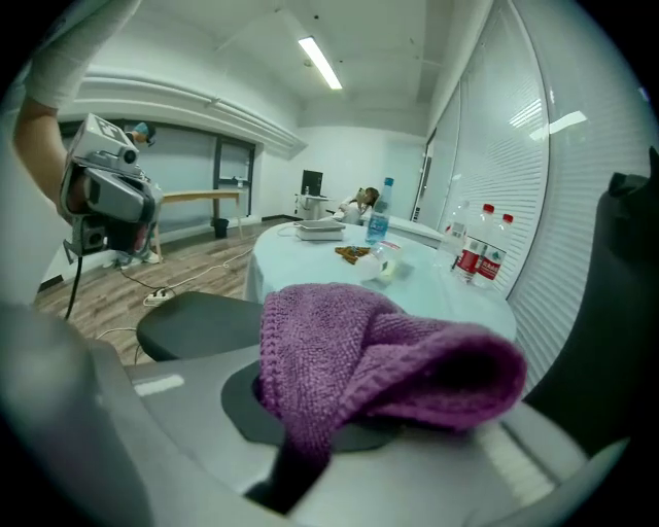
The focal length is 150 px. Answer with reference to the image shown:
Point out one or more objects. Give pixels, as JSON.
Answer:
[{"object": "dark grey armrest", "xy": [195, 320]}]

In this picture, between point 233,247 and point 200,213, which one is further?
point 200,213

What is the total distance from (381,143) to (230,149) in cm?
322.6

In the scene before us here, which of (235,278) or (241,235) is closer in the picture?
(235,278)

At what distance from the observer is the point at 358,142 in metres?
2.991

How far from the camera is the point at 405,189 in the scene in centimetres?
293.6

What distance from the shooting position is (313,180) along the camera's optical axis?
9.645 feet

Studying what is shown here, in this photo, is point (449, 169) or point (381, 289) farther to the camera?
point (449, 169)

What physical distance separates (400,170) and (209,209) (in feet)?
13.017

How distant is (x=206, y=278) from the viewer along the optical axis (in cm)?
129.9

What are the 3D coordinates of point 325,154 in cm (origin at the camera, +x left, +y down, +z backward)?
(0.8, -250.7, -334.9)

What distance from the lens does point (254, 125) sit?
88.09 inches

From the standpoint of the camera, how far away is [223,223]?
2296 mm

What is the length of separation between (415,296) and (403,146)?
3.740m

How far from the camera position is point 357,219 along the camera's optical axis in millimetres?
1603

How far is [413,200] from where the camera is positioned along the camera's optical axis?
9.613 ft

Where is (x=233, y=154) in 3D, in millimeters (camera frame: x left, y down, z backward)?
(1981, -2208, -2651)

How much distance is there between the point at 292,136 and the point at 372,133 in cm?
176.5
